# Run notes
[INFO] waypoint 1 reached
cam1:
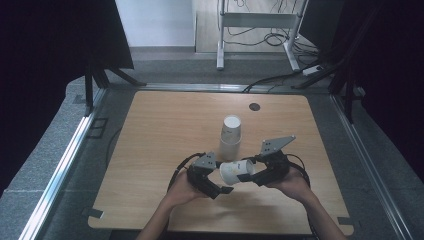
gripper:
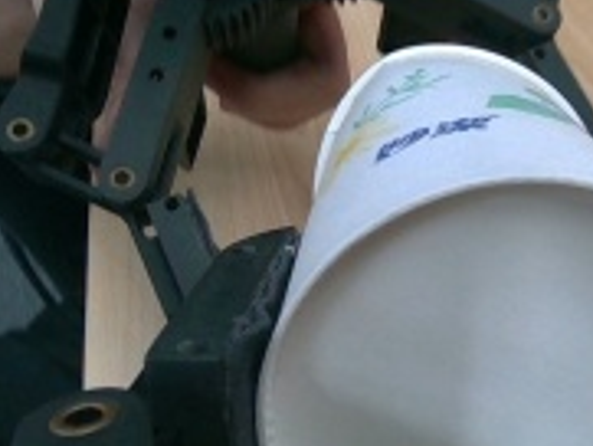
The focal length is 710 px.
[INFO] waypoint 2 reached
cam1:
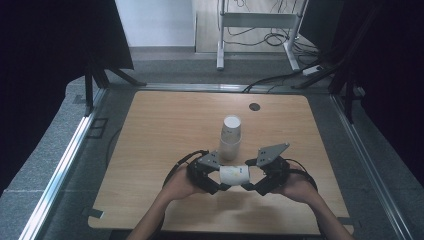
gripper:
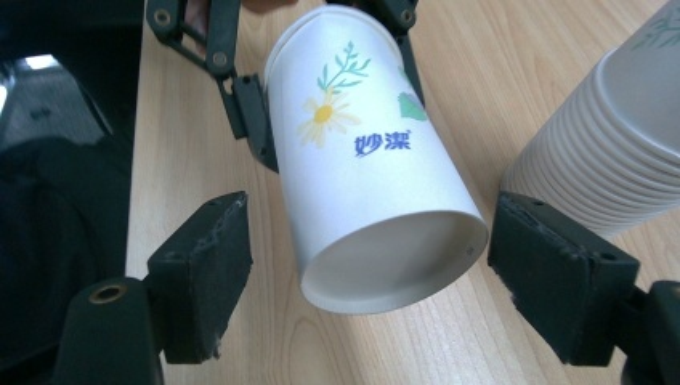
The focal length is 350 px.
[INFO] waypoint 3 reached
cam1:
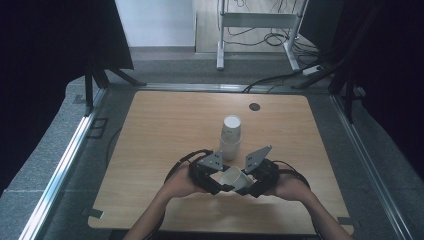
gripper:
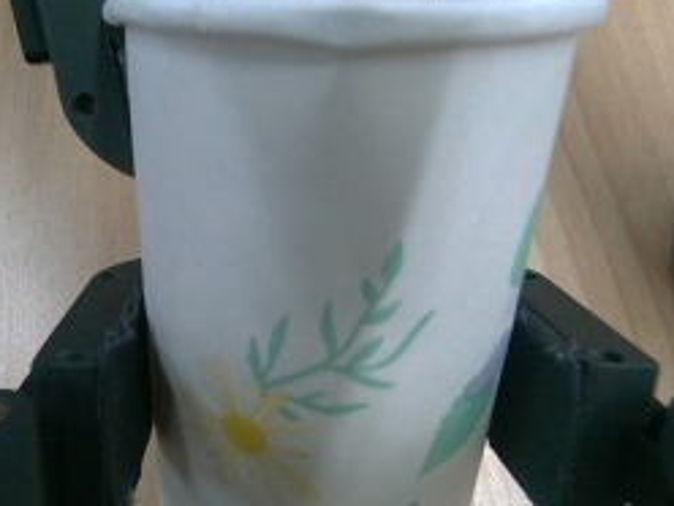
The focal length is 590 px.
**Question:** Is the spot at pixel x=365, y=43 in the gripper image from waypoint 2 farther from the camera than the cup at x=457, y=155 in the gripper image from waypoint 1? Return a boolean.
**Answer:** True

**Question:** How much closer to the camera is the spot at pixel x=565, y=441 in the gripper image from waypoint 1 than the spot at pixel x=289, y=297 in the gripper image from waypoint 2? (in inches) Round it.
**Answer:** 5

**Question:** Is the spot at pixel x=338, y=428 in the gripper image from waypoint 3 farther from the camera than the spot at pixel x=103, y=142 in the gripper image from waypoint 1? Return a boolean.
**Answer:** False

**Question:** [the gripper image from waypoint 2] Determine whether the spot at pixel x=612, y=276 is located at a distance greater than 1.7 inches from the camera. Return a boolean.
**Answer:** True

